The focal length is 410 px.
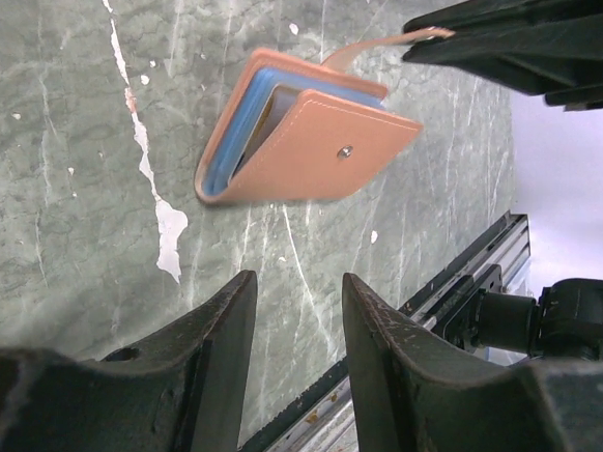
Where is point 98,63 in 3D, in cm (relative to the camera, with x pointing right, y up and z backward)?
(-8.2, 6.6, -16.4)

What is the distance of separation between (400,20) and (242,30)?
19.0 cm

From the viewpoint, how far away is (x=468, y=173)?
47.7cm

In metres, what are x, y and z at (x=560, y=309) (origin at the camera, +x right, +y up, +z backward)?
(0.254, -0.082, -0.393)

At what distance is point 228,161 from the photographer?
0.186 m

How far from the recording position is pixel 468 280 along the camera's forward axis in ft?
1.567

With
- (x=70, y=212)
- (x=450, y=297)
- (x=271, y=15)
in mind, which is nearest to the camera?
(x=70, y=212)

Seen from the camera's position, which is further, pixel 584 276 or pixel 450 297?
pixel 584 276

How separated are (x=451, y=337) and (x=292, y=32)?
1.080ft

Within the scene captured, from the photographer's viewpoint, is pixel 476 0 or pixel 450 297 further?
pixel 450 297

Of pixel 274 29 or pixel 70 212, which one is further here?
pixel 274 29

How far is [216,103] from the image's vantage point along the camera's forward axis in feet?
0.679

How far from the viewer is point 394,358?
0.074 metres

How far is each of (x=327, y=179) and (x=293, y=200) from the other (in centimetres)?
3.3

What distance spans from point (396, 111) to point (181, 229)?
9.00 inches

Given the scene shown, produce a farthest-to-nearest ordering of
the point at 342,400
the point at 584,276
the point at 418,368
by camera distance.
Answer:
the point at 584,276
the point at 342,400
the point at 418,368

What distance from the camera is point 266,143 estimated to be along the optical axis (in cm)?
16.9

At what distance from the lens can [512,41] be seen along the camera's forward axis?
0.527 feet

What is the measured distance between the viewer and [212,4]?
0.673ft

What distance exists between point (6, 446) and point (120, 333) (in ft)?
0.507

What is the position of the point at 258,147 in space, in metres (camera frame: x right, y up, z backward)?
(-0.019, 0.035, -0.181)

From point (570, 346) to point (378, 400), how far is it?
0.388 meters

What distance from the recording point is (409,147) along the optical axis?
0.365m
